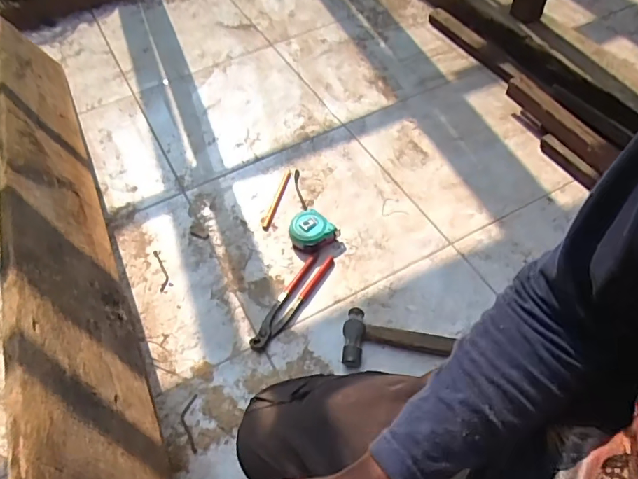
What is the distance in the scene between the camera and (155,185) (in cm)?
108.1

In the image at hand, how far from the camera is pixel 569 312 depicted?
1.119 ft

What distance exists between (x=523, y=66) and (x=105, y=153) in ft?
3.33

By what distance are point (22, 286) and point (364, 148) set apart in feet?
2.44

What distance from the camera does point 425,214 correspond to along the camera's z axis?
3.220 ft

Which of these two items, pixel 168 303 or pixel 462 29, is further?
pixel 462 29

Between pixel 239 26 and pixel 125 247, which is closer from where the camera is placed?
pixel 125 247

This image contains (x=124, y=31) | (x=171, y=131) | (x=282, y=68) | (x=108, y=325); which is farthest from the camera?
(x=124, y=31)

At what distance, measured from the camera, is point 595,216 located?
31.6cm

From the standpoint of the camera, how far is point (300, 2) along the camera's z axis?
1.59 m

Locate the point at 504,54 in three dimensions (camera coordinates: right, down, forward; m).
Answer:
(0.460, -0.460, 1.214)

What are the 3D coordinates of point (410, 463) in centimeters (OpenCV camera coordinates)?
(6.1, 14.8, 32.8)

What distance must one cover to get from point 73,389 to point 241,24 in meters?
1.30

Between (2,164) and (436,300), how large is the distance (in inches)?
29.13

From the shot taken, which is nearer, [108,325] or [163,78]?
[108,325]

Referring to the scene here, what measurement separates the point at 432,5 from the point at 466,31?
17.6 centimetres

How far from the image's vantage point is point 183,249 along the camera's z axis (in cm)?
96.3

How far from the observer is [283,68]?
4.353ft

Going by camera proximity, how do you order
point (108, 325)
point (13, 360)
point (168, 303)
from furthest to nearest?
point (168, 303) → point (108, 325) → point (13, 360)

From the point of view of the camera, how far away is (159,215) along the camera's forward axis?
40.24 inches

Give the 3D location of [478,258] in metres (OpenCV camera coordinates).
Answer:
(0.298, 0.034, 0.919)

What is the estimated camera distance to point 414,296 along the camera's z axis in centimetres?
86.5

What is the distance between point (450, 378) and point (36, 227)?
607 mm
